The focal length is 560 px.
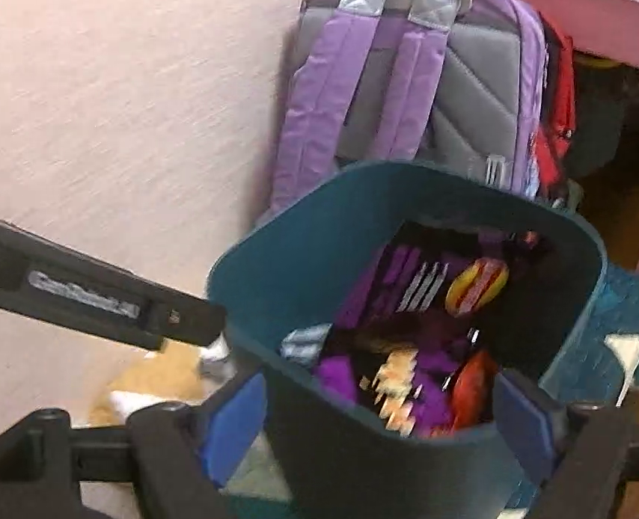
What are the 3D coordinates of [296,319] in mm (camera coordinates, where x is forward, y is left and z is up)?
(449, 19, -48)

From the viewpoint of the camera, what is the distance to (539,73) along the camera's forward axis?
1.682 feet

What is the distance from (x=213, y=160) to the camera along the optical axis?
0.667 metres

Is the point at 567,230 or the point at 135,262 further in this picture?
the point at 135,262

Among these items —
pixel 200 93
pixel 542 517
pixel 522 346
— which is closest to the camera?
pixel 542 517

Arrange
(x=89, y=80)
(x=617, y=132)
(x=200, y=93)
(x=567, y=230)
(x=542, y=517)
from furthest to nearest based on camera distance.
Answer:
(x=617, y=132) > (x=200, y=93) > (x=89, y=80) > (x=567, y=230) > (x=542, y=517)

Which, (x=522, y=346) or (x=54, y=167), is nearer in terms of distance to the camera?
(x=522, y=346)

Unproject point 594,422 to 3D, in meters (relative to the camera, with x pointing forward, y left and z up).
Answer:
(0.083, -0.046, -0.028)

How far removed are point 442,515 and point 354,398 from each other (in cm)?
12.2

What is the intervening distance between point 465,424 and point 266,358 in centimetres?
22.6

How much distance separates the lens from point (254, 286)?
392 millimetres

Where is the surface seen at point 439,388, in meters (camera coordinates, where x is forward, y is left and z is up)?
(0.453, -0.100, -0.109)

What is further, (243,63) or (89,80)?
(243,63)

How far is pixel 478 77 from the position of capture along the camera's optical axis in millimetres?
516

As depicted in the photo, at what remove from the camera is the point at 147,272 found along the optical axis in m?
0.655

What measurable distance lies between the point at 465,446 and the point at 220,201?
52.0 centimetres

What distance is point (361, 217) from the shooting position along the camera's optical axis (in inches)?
17.96

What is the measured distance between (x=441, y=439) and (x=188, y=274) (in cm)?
51.8

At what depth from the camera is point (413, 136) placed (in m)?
0.548

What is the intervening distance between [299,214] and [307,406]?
160 mm

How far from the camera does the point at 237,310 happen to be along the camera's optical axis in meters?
0.374

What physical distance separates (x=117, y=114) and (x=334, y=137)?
0.235 metres

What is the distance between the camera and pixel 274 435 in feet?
1.255
